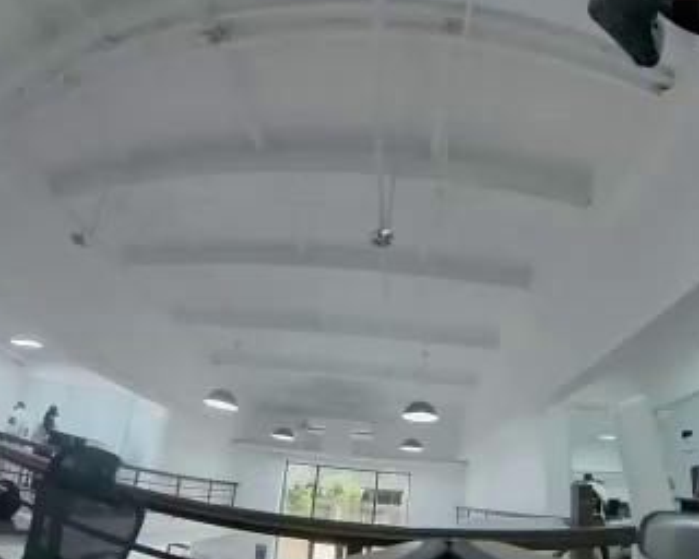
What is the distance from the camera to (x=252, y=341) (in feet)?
20.02

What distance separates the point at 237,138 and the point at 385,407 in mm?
5801

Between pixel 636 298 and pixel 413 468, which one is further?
pixel 413 468

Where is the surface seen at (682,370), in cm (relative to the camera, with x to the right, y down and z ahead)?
(394.5, 81.5, 260.3)

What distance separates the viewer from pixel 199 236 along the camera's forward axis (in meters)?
4.30

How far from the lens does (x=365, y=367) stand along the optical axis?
6.22 m

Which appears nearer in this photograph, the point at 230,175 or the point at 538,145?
the point at 538,145

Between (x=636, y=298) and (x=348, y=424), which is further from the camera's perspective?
(x=348, y=424)

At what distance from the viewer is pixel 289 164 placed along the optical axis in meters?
3.03

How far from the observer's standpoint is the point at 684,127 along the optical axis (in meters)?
1.43

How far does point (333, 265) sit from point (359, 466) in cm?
468.8

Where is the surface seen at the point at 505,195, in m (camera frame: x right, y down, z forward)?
(1.293, -0.786, 2.717)

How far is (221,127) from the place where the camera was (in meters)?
2.97

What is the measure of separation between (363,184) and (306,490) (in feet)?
20.45

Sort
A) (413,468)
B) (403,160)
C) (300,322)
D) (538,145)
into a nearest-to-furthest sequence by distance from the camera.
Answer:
(538,145) < (403,160) < (300,322) < (413,468)

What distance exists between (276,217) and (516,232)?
258.2 centimetres

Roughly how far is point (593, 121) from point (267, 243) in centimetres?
358.0

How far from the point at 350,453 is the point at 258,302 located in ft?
12.49

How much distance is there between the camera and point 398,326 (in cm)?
511.3

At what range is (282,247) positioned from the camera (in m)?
4.29

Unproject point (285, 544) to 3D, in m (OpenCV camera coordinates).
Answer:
(-1.980, 6.293, 6.563)

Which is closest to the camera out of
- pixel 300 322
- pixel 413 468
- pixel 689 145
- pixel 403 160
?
pixel 689 145

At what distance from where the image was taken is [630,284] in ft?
5.88
